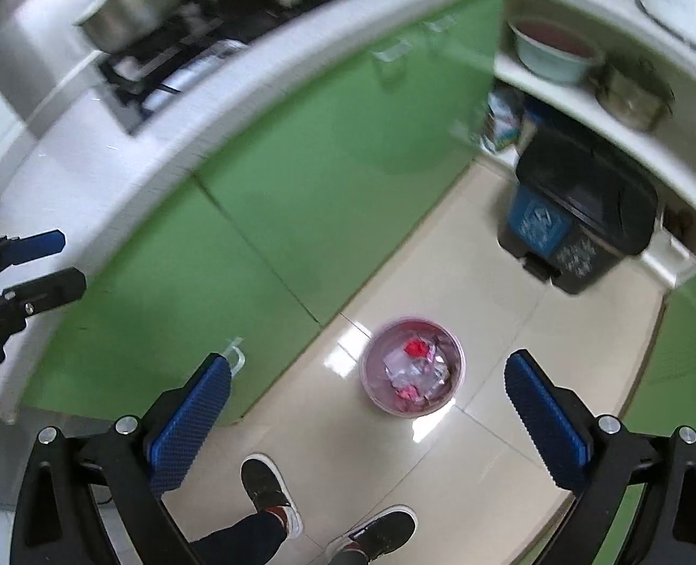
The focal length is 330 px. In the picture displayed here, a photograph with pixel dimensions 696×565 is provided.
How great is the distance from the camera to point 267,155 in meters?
0.39

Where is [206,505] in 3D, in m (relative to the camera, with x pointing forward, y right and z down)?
(0.830, -0.472, 0.737)

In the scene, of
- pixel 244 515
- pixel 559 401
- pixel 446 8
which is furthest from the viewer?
pixel 244 515

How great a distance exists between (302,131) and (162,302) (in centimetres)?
29.8

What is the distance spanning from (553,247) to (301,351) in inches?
30.75

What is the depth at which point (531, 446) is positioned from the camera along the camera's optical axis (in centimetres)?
75.4

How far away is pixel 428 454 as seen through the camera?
806 mm

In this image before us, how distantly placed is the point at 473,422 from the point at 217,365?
0.89 m

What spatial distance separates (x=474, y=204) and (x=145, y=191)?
1.05 m

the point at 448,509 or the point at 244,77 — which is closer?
the point at 244,77

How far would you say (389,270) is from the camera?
1.04 meters

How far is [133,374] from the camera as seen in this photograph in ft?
1.37

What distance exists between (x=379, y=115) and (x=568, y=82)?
27.14 inches

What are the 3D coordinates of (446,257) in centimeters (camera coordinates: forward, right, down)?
(102.7, 31.6, -7.8)

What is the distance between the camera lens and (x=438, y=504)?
2.434ft

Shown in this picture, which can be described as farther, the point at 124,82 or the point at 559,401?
the point at 124,82

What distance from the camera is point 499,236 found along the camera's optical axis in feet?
3.28

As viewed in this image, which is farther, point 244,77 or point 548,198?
point 548,198

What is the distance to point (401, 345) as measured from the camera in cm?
82.4

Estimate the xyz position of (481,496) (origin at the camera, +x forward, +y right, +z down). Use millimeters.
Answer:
(728, 362, 607)

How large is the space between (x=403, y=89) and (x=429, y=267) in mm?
616

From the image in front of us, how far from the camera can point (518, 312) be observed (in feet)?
3.00

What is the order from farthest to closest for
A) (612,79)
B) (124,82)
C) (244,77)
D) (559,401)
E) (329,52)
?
(612,79)
(124,82)
(329,52)
(244,77)
(559,401)
